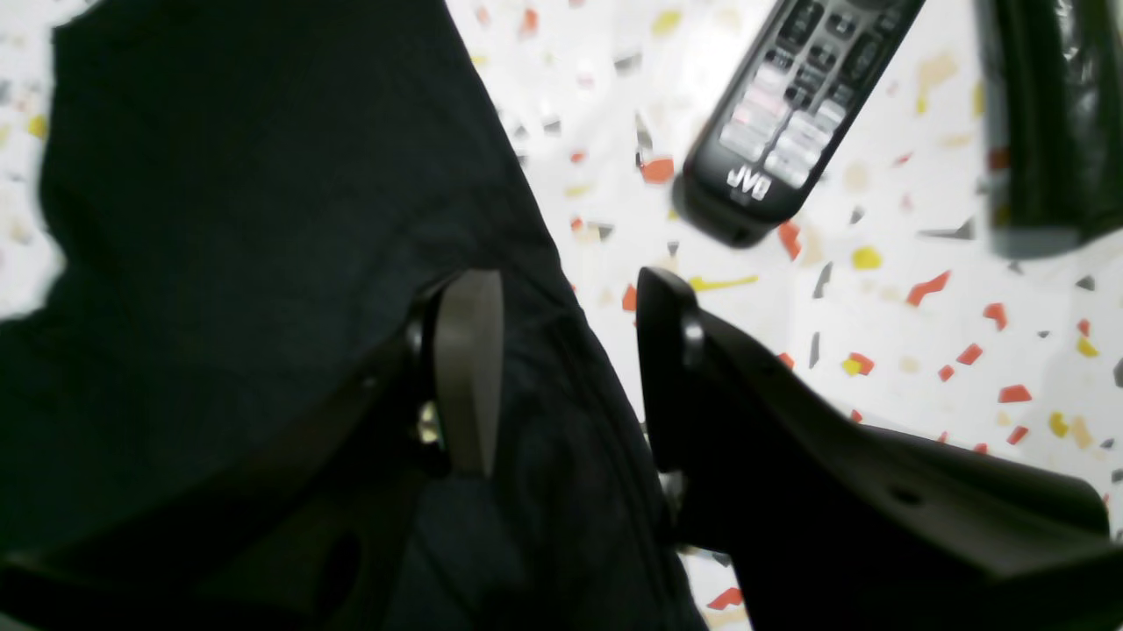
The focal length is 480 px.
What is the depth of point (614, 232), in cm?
20.0
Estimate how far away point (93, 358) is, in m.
0.192
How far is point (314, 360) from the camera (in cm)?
19.2
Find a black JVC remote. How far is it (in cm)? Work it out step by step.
Pixel: (820, 53)
Edge pixels: (738, 70), (844, 133)
Span in the image = √((844 - 738)² + (133 - 70)²) = 123 px
Physical span ≈ 4.6 cm
Distance from the camera = focal length × physical span / span in the image = 480 × 4.6 / 123 = 18.0 cm
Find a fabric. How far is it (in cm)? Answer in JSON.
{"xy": [282, 173], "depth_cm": 20.1}
